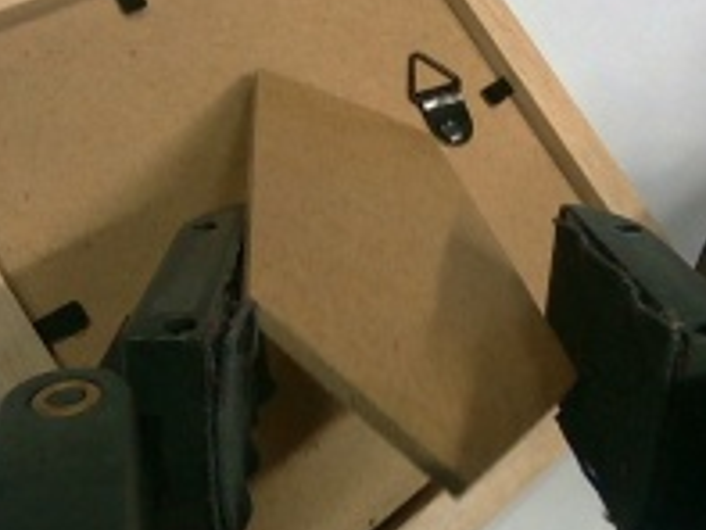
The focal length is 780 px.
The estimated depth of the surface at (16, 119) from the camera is 12.1 centimetres.
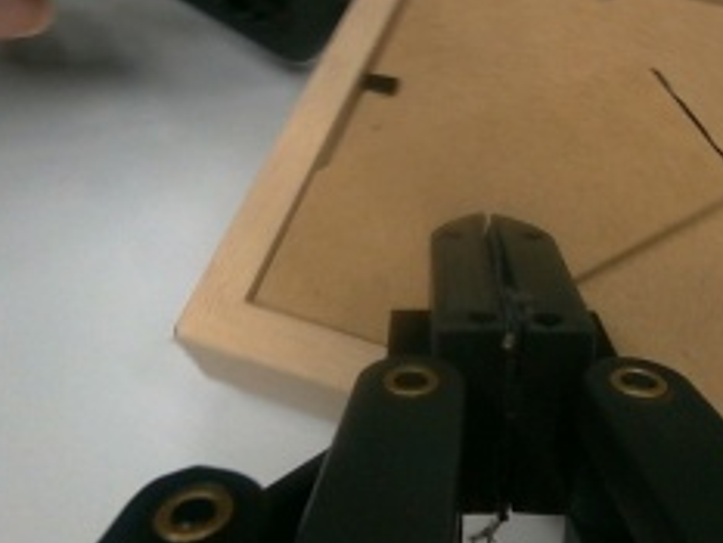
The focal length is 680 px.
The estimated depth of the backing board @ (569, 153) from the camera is 11.1 centimetres.
